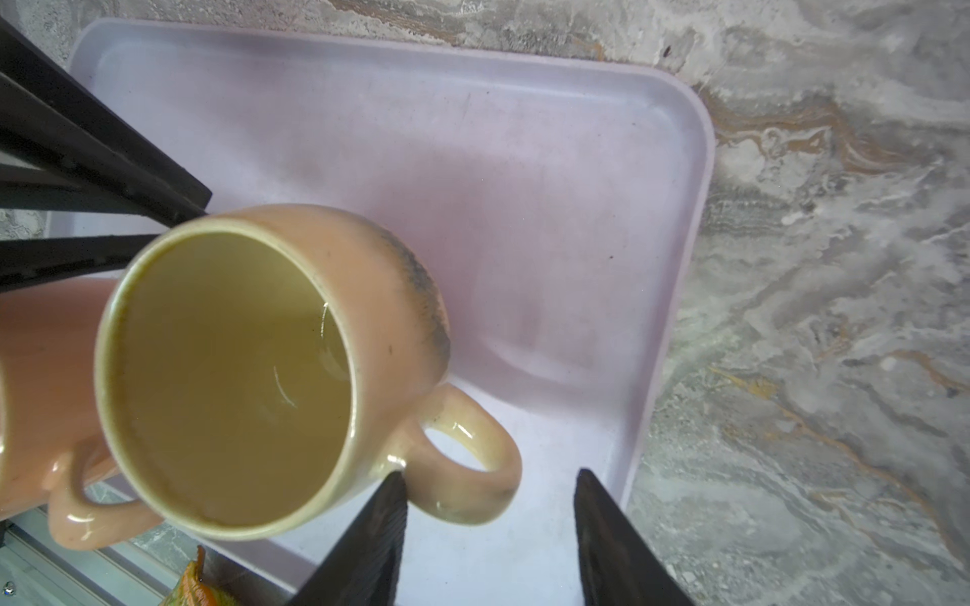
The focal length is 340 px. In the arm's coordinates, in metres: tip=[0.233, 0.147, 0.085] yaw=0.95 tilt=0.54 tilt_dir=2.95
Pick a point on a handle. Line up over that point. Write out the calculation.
Handle: pixel (442, 497)
Going straight down, the gripper lands at: (483, 489)
Error right in the image ≈ -0.009 m
Error up in the image ≈ 0.001 m
Image right, in the arm's axes = (cos(yaw), sin(yaw)) = (cos(0.95), sin(0.95)) = (0.582, 0.813)
Image up, in the arm's axes = (-sin(yaw), cos(yaw)) = (-0.813, 0.582)
Move = error right × image right + error up × image up = -0.009 × (0.582, 0.813) + 0.001 × (-0.813, 0.582) = (-0.006, -0.007) m
Goal = tip + move = (0.233, 0.147) + (-0.006, -0.007) = (0.227, 0.140) m
Length of the move = √((-0.006)² + (-0.007)²) = 0.009 m
Lined up before the move (within 0.02 m)? 0.009 < 0.02, so yes
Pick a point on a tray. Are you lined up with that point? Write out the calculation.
Tray: pixel (533, 167)
Going straight down, the gripper lands at: (483, 489)
Error right in the image ≈ 0.008 m
Error up in the image ≈ 0.108 m
Image right, in the arm's axes = (cos(yaw), sin(yaw)) = (cos(0.95), sin(0.95)) = (0.582, 0.813)
Image up, in the arm's axes = (-sin(yaw), cos(yaw)) = (-0.813, 0.582)
Move = error right × image right + error up × image up = 0.008 × (0.582, 0.813) + 0.108 × (-0.813, 0.582) = (-0.083, 0.069) m
Goal = tip + move = (0.233, 0.147) + (-0.083, 0.069) = (0.150, 0.216) m
Length of the move = √((-0.083)² + 0.069²) = 0.108 m
Lined up (within 0.02 m)? 0.108 ≥ 0.02, so no
